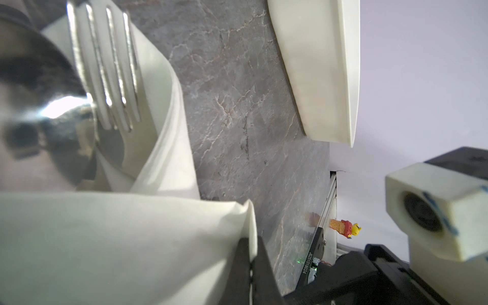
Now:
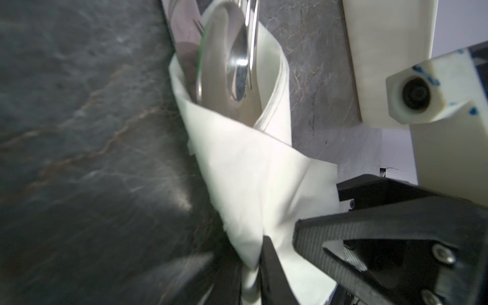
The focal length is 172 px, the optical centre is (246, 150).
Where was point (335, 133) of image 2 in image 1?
[276, 151]
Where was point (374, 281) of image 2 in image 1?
out of view
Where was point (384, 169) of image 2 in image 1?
[335, 172]
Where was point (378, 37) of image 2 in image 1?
[306, 61]
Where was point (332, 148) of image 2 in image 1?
[274, 166]
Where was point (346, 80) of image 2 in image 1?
[284, 98]
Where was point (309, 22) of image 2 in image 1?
[233, 46]
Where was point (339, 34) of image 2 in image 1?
[272, 56]
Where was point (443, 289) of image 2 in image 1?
out of view
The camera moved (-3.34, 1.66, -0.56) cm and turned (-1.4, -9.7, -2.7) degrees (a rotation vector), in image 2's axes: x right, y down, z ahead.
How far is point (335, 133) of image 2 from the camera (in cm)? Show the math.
Same point in image 1: (276, 151)
Lens distortion: small
Without the rotation = (276, 151) rotated by (1.4, 9.7, 2.7) degrees = (307, 149)
Shift in x = 307 - 335 = -28 px
Pixels from centre = 307 - 246 = 61 px
Depth = (focal length * move right - pixels from centre * move ahead) / shift = (172 * (-3.34) - 61 * (-0.56)) / (-28) = (-574.48 - (-34.16)) / (-28) = -540.32 / (-28) = 19.3 cm
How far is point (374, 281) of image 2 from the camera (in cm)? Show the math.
Same point in image 1: out of view, so can't triangulate
Estimated depth: about 8.9 cm
